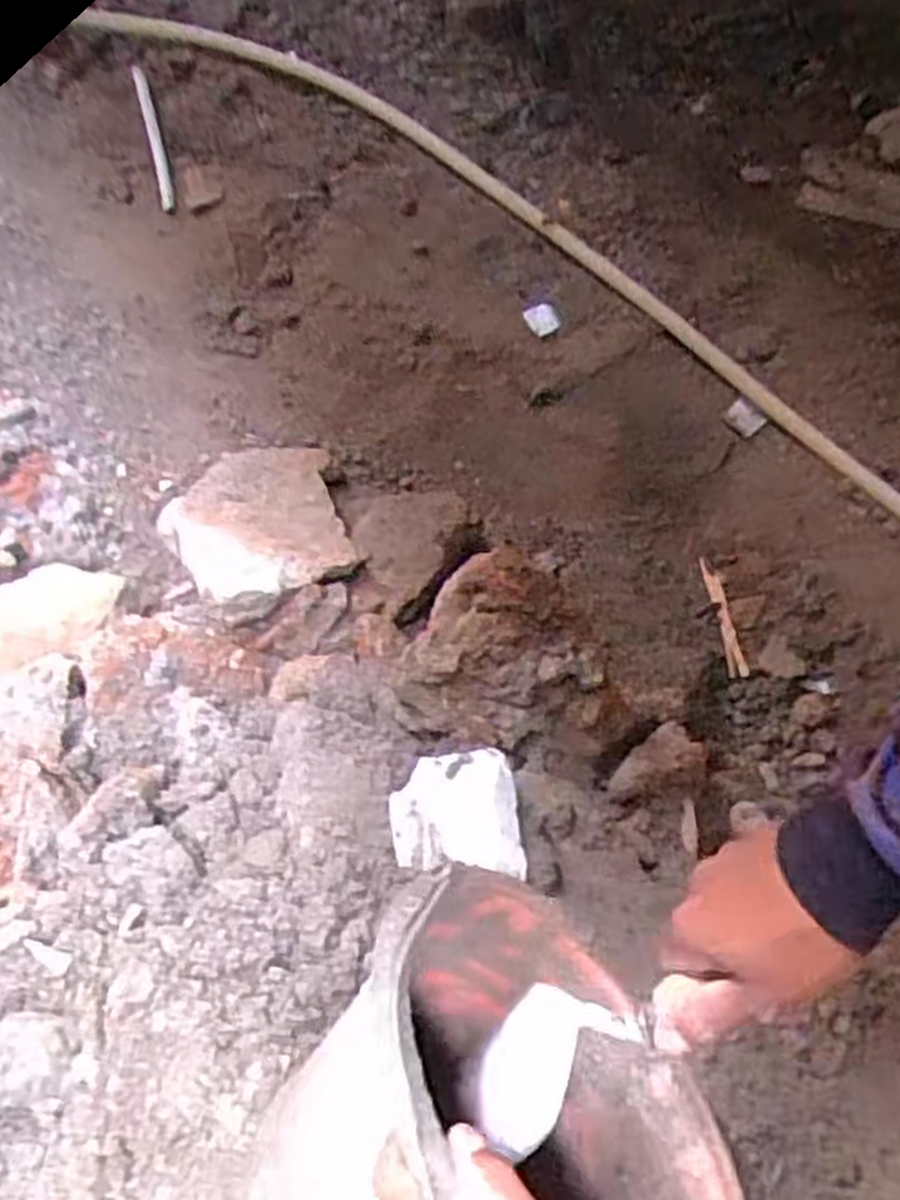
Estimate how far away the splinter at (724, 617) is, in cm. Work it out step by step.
Opposite edges: (705, 559), (738, 678)
Actual span ~ 14.4 cm
Span in pixels = sqrt((738 - 705)**2 + (678 - 559)**2) = 123 px
Focal length ~ 910 px
Depth = focal length * actual span / span in pixels = 910 * 14.4 / 123 = 106.5 cm
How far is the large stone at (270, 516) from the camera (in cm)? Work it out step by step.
Opposite edges: (166, 545), (331, 497)
Actual span ~ 19.8 cm
Span in pixels = sqrt((331 - 166)**2 + (545 - 497)**2) = 172 px
Depth = focal length * actual span / span in pixels = 910 * 19.8 / 172 = 104.8 cm
